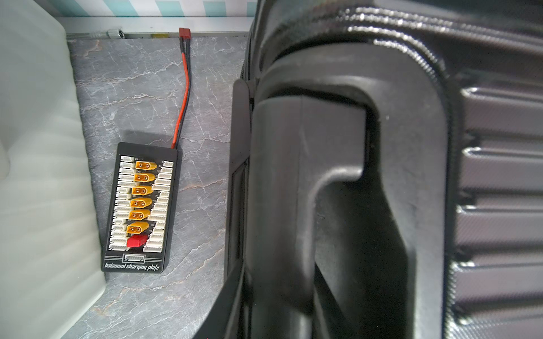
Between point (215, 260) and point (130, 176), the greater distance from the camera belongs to point (215, 260).
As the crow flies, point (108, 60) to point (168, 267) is 25.2cm.
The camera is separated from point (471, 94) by 6.7cm.
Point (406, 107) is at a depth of 6.3cm.
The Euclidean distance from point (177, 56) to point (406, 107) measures 27.3cm.
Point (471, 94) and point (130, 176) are 28.4cm apart.
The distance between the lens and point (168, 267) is 24.4cm.
